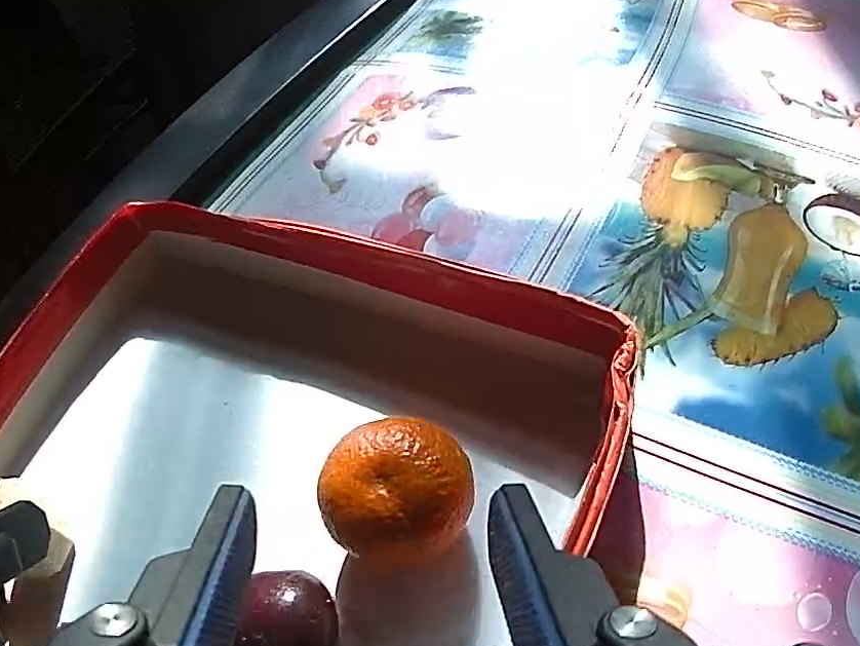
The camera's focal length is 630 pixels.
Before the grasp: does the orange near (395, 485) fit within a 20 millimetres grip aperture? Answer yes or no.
no

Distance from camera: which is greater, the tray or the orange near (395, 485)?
the tray

